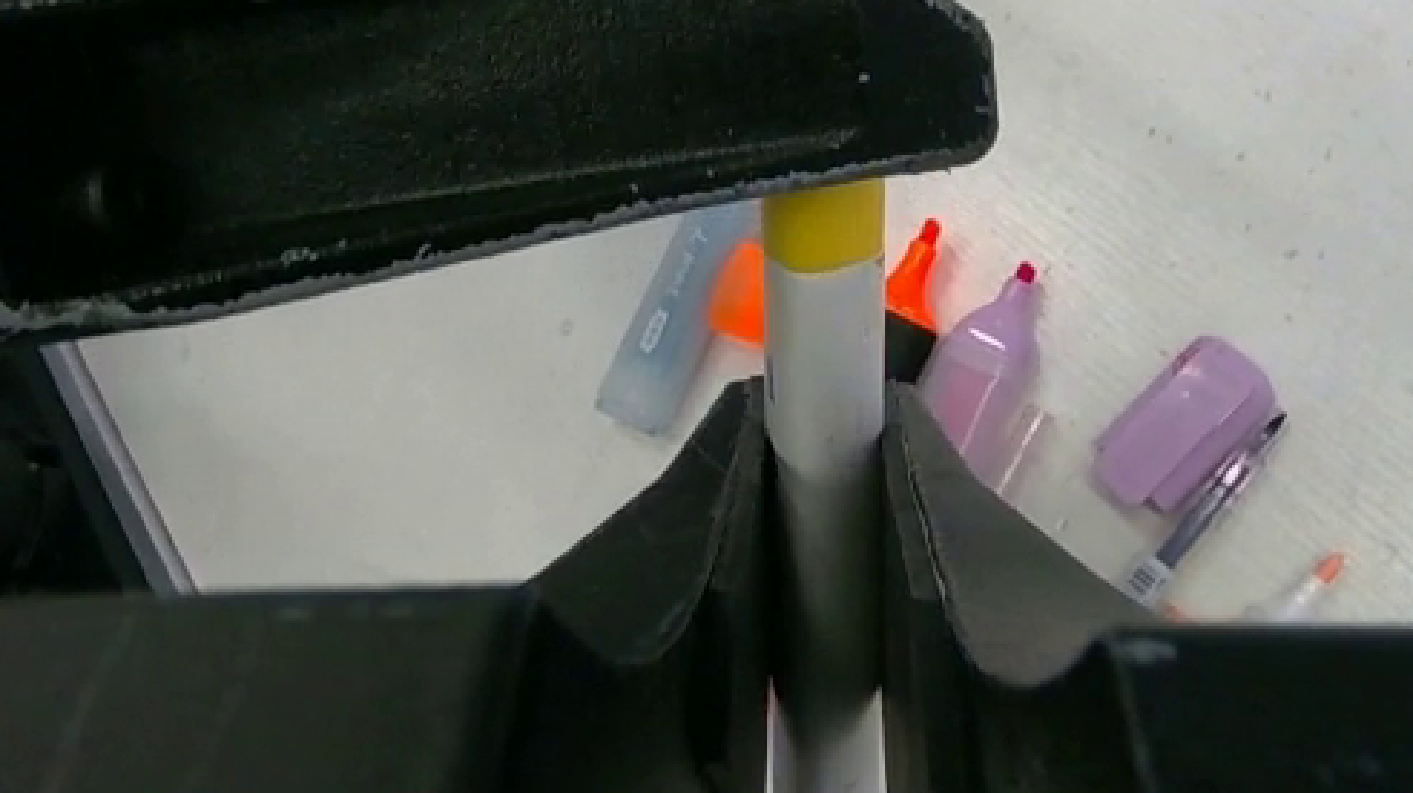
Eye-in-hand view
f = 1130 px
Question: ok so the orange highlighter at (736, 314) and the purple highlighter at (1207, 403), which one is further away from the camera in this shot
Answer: orange highlighter

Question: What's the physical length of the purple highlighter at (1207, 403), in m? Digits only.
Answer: 0.045

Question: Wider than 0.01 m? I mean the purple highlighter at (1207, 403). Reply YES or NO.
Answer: YES.

